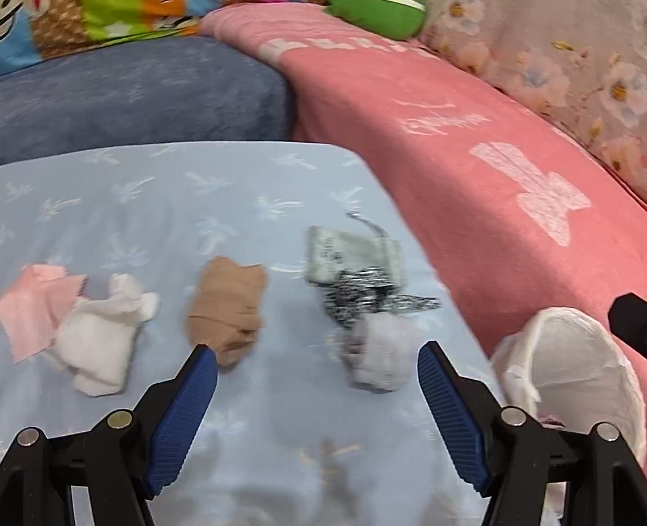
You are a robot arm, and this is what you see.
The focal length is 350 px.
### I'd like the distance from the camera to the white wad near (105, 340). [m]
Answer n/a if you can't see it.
0.209

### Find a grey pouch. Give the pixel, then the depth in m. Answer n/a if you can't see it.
(345, 254), 0.358 meters

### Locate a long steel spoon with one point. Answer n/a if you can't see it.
n/a

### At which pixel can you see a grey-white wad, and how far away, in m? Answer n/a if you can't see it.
(380, 351), 0.251 meters

